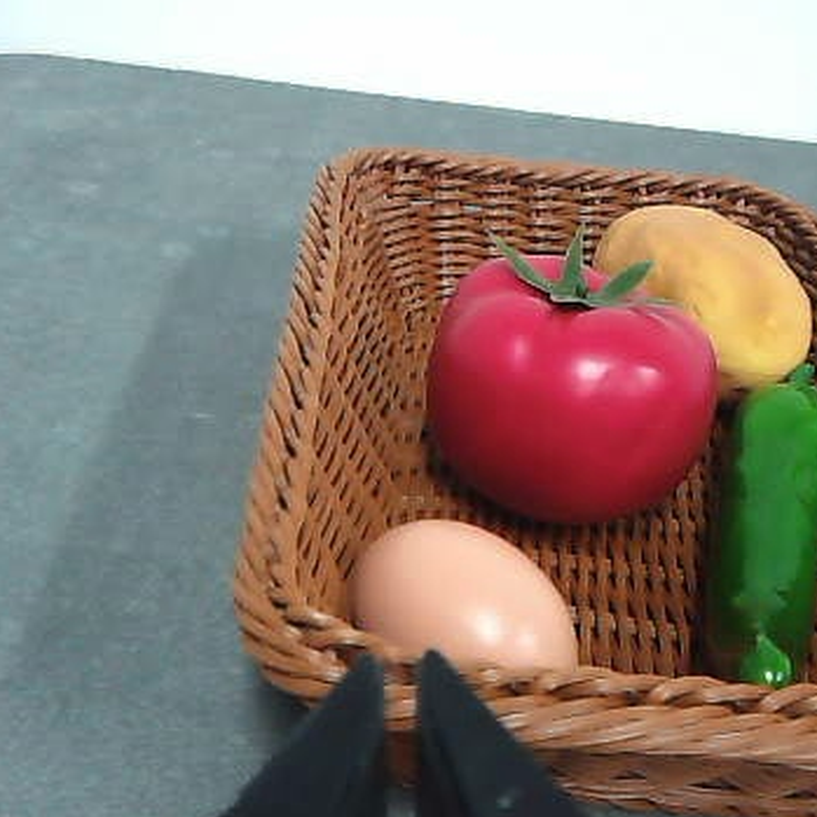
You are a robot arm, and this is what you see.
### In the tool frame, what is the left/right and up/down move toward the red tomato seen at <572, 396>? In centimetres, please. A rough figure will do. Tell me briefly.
It's 4 centimetres to the right and 2 centimetres down.

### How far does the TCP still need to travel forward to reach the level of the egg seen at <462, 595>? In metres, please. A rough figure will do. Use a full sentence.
Depth-wise, along the approach, the egg seen at <462, 595> lies in front of the fingers by 0.11 metres.

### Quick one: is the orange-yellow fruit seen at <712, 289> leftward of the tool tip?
No.

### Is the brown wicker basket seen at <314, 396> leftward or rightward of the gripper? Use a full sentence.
To line up with the brown wicker basket seen at <314, 396>, the gripper must shift left.

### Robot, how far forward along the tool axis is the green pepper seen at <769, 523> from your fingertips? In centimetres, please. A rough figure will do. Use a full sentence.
Depth-wise, along the approach, the green pepper seen at <769, 523> lies in front of the fingers by 16 centimetres.

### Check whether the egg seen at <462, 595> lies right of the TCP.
Yes.

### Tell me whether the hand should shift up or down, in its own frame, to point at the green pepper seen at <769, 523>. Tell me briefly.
It's down.

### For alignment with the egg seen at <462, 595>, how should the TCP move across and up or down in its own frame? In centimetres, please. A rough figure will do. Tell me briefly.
Move 1 centimetre to the right and 5 centimetres down.

